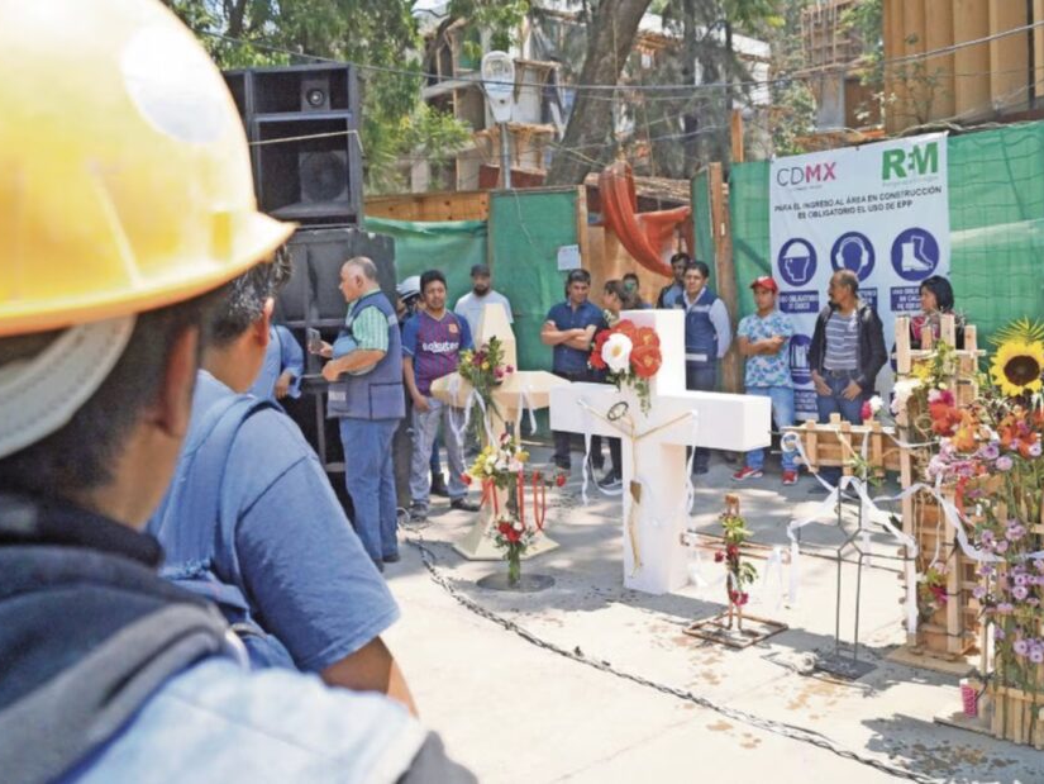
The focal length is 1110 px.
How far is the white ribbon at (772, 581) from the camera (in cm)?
513.5
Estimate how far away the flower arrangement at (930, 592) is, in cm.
468.0
